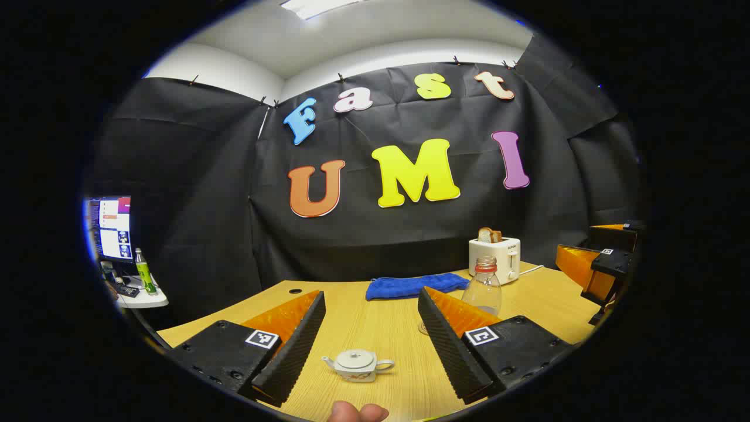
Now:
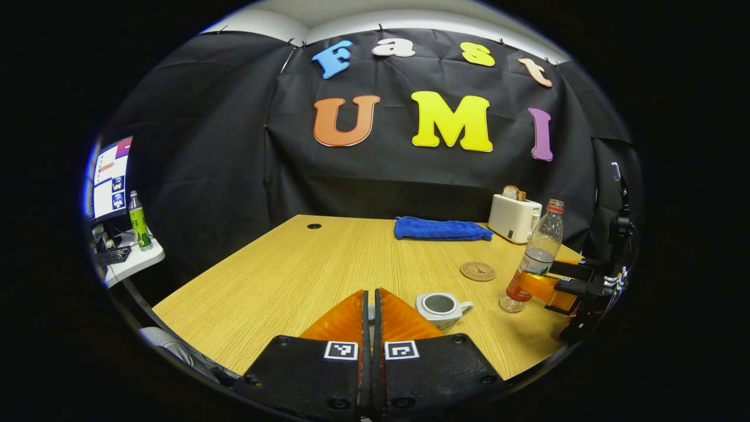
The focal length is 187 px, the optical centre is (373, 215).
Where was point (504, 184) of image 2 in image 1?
[478, 228]
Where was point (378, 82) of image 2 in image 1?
[342, 144]
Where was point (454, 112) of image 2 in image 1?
[415, 164]
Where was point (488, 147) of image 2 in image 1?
[456, 193]
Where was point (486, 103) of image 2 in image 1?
[446, 144]
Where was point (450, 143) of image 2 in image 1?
[415, 198]
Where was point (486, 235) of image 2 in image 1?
[460, 285]
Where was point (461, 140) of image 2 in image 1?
[426, 192]
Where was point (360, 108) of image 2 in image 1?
[328, 176]
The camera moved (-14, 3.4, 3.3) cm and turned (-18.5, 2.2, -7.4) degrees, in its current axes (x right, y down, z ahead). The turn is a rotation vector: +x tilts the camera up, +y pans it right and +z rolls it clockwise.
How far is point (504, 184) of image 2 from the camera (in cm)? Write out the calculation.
Match in image 1: (478, 228)
Lens distortion: too large to triangulate
Depth by eye ≈ 63.4 cm
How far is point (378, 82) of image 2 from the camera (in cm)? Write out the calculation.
Match in image 1: (342, 144)
Lens distortion: too large to triangulate
Depth by eye ≈ 64.9 cm
